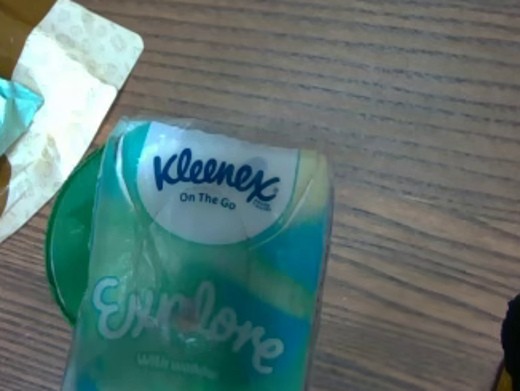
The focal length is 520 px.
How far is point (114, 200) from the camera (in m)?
0.12
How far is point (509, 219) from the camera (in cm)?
21.9
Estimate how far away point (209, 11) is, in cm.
23.4
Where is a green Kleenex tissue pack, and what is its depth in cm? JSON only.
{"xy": [195, 331], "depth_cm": 11.0}
